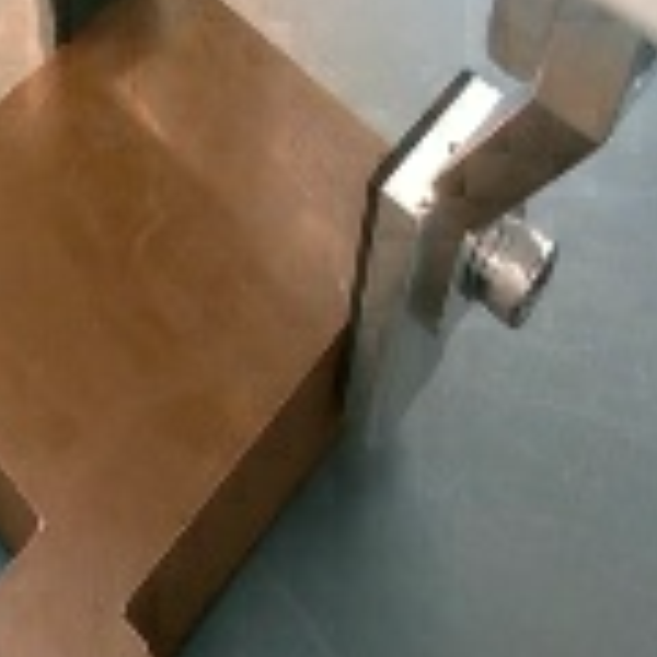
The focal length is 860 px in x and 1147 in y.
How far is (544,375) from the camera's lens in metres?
0.162

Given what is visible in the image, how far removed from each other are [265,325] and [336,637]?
0.039m

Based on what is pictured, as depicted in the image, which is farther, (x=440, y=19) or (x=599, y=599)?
(x=440, y=19)

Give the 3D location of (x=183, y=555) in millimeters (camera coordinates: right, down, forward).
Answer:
(-20, 24, 117)

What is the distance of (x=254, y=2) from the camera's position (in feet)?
0.641

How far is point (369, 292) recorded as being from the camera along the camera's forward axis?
126mm

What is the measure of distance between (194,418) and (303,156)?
42 millimetres

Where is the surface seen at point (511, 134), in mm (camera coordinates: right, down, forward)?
(21, -17, 106)

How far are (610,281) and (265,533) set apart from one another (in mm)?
79

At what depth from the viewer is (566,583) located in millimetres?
145

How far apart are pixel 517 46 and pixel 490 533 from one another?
66 mm

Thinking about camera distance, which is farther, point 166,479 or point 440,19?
point 440,19

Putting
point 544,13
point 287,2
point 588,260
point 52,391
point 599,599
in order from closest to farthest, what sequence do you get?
point 544,13, point 52,391, point 599,599, point 588,260, point 287,2

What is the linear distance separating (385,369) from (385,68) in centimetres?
7.5

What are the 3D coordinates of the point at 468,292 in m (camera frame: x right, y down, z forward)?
(0.020, -0.004, 0.128)

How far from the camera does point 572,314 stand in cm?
17.0

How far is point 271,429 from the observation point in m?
0.125

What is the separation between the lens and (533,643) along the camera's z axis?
0.140 metres

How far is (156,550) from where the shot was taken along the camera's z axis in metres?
0.111

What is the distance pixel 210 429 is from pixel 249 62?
0.056 m

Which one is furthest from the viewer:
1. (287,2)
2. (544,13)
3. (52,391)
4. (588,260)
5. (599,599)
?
(287,2)

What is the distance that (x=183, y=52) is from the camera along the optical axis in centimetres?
15.2

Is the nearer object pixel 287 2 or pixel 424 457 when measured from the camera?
pixel 424 457
